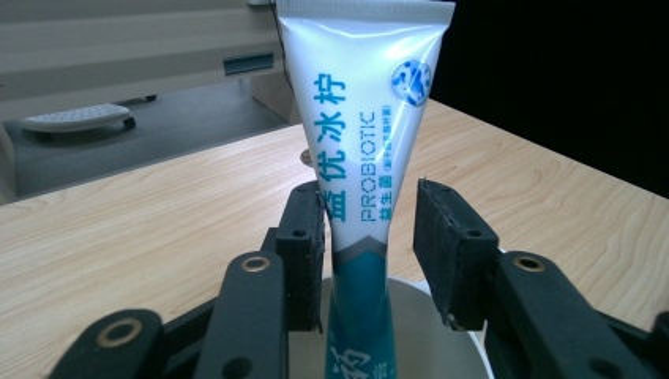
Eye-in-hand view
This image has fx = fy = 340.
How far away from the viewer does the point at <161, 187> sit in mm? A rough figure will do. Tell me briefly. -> Depth: 325 mm.
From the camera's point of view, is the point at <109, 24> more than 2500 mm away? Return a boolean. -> False
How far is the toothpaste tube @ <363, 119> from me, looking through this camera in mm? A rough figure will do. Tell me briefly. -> Around 83 mm.
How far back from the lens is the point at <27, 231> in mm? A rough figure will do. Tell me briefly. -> The depth is 269 mm.
